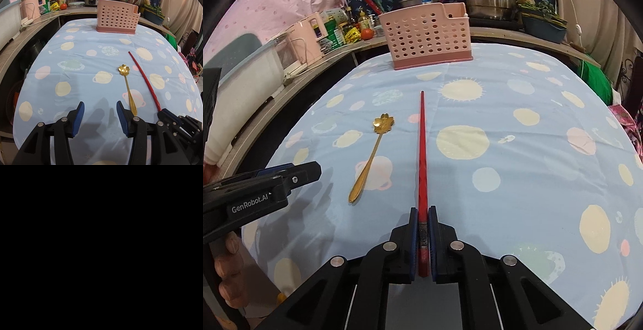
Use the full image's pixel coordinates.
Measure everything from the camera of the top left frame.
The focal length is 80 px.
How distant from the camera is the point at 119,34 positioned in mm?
308

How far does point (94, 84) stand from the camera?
6.75 inches

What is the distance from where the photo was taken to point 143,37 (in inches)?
12.51

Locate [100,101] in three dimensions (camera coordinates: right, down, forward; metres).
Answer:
(-0.001, 0.035, 0.154)

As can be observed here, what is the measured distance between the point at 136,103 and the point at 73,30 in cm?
37.2

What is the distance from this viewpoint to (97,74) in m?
0.186

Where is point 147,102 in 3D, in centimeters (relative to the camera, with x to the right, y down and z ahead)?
(9.7, 4.4, 15.7)

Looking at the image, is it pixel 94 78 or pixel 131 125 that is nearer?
pixel 131 125

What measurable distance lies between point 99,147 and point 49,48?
0.306 metres

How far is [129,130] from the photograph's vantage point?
67 mm

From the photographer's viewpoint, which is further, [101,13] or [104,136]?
[101,13]

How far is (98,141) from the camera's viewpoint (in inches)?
4.50

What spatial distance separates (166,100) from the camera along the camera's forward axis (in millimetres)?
161

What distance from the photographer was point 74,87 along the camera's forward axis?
0.537ft

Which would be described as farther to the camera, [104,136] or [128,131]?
[104,136]

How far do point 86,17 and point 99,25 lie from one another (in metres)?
0.333

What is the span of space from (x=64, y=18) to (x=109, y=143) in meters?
0.781
